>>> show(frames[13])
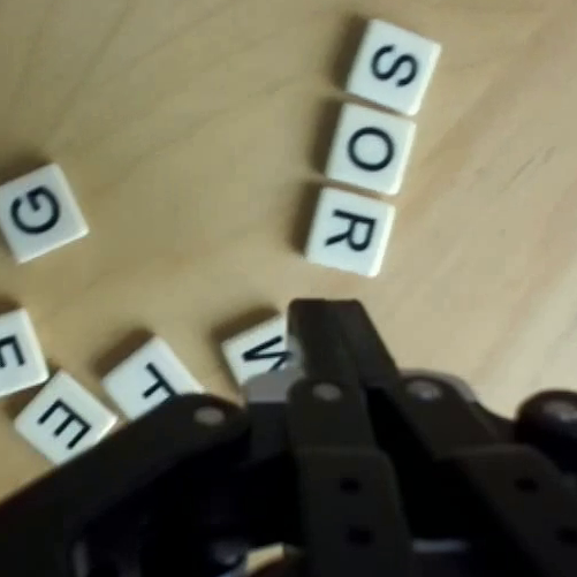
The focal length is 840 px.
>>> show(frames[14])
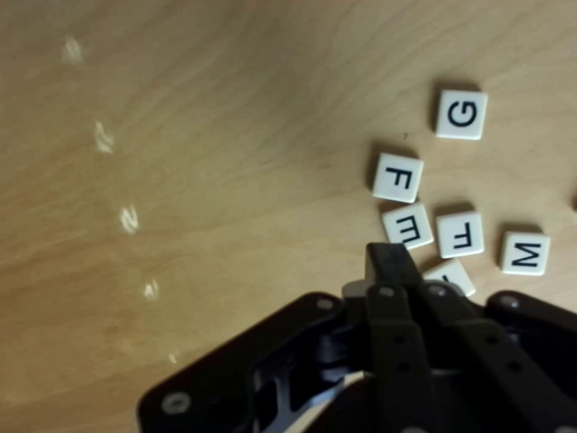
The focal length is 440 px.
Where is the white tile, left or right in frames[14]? right
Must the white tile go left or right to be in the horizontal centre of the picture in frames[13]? right
